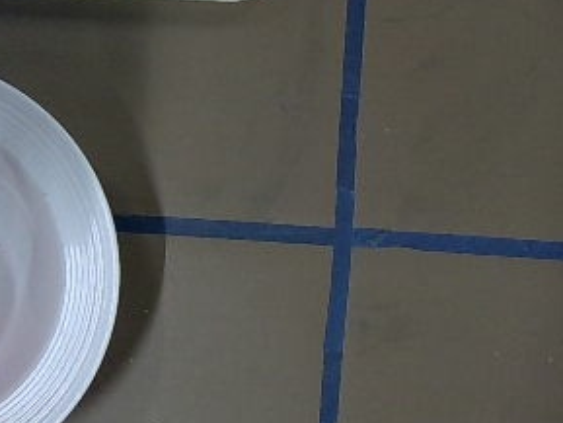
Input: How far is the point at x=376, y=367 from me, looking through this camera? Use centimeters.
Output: roughly 49.8 cm
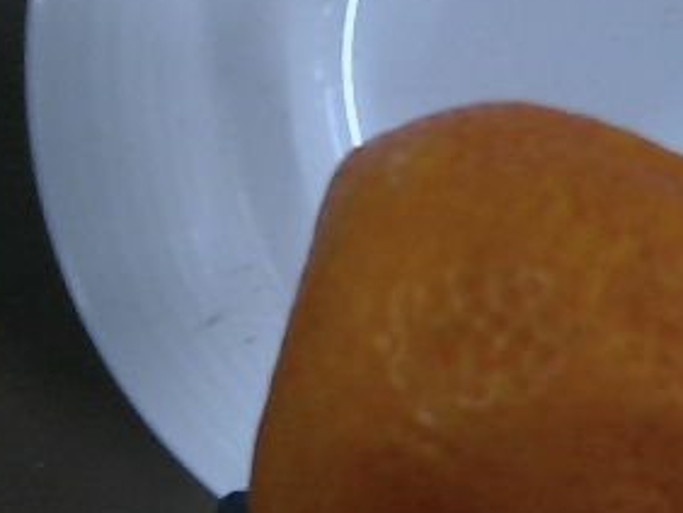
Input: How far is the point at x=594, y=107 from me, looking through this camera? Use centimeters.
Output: roughly 21.9 cm
